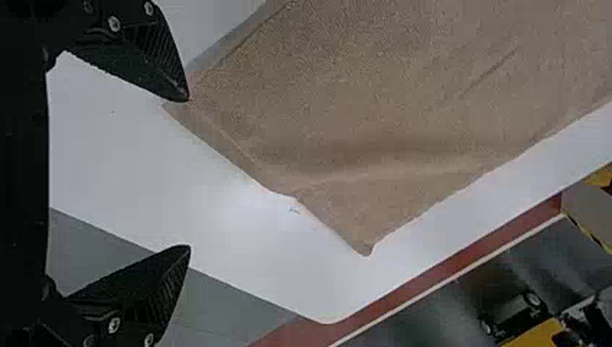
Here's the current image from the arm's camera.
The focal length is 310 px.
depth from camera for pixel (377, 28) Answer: It's 24.7 centimeters away.
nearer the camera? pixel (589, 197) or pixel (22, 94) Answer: I'd say pixel (22, 94).
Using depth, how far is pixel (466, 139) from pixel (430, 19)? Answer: Estimated: 15.6 centimeters.
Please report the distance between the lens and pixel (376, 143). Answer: 32.0 centimeters.
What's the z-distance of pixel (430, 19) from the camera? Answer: About 25.5 centimeters.
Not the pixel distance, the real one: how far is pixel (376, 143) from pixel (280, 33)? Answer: Just about 14.6 centimeters.
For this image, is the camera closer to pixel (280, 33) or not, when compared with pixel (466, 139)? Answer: yes
